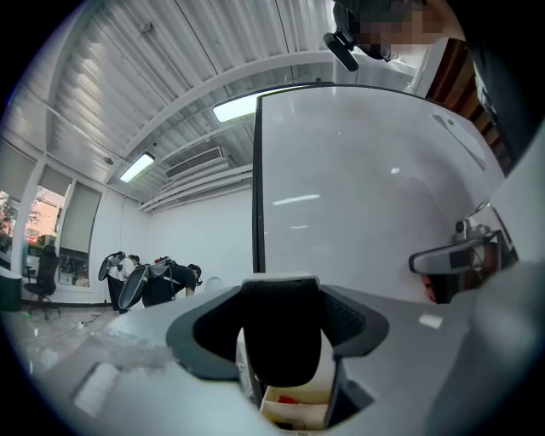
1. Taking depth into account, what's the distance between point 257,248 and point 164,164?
262.1 cm.
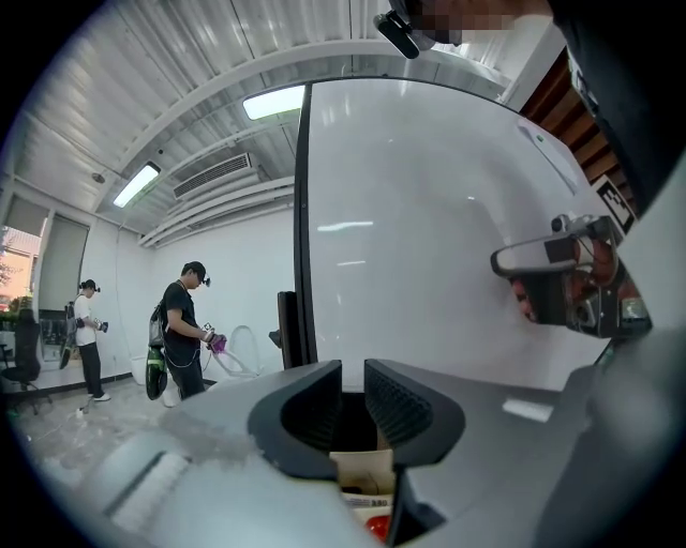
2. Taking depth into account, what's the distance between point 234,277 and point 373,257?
221.1 cm.
